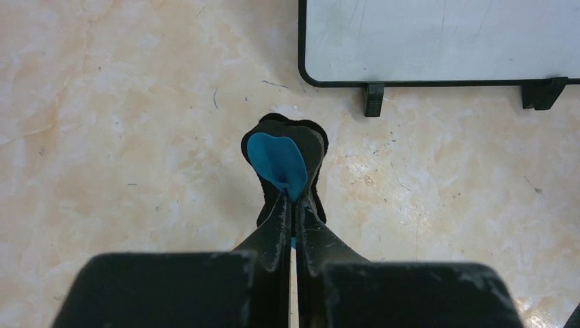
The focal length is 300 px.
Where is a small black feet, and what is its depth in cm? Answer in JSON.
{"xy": [373, 99], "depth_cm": 24.3}
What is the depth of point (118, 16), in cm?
27.2
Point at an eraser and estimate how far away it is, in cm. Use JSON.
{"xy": [281, 160], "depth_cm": 12.1}
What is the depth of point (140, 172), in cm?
25.4
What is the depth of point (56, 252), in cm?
24.2
